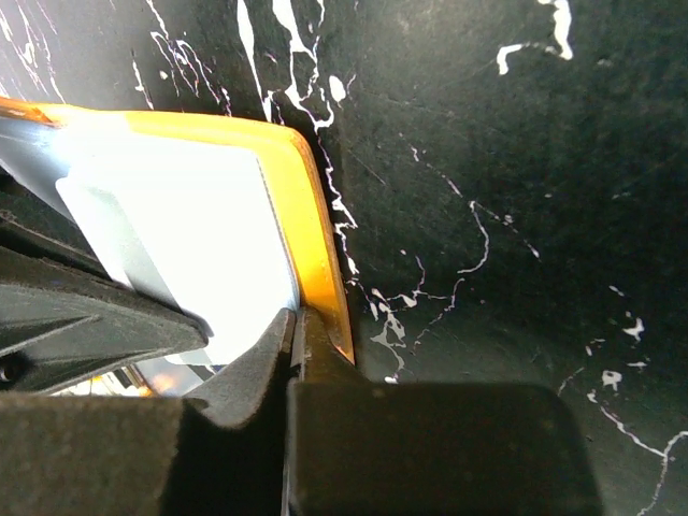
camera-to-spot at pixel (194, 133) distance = 0.118m
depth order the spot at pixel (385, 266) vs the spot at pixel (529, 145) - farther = the spot at pixel (385, 266)
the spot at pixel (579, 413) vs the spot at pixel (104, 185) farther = the spot at pixel (104, 185)
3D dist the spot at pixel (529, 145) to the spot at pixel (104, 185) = 0.109m
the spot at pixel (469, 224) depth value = 0.087m
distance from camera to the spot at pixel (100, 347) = 0.157m
